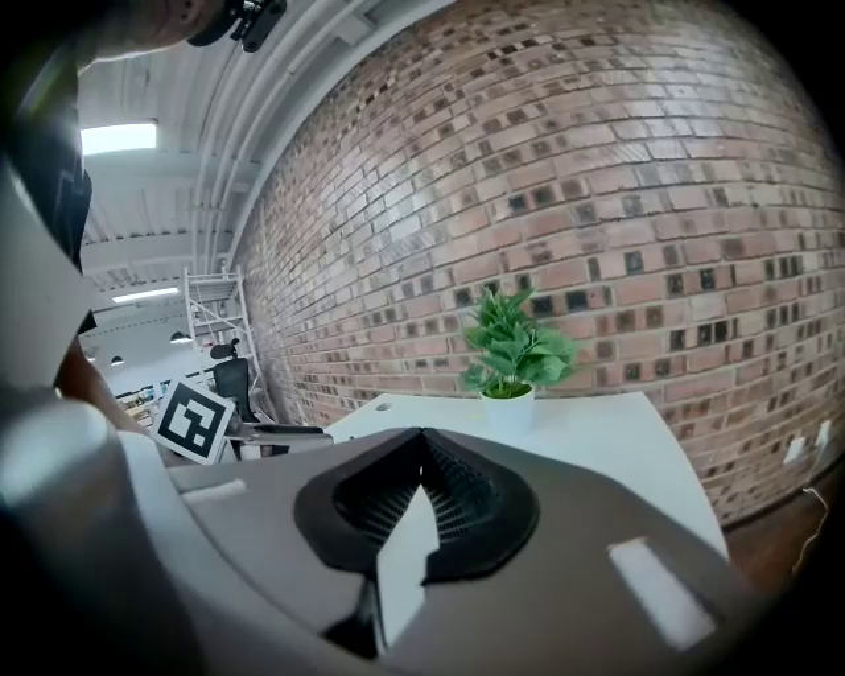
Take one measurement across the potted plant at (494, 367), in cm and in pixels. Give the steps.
True size ≈ 19.2 cm
Opposite edges: (467, 389), (546, 328)
Size in the image = √((546 - 467)² + (389 - 328)²) = 100 px
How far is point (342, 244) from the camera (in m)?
0.72
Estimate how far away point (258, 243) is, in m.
1.29
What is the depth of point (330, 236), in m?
0.75
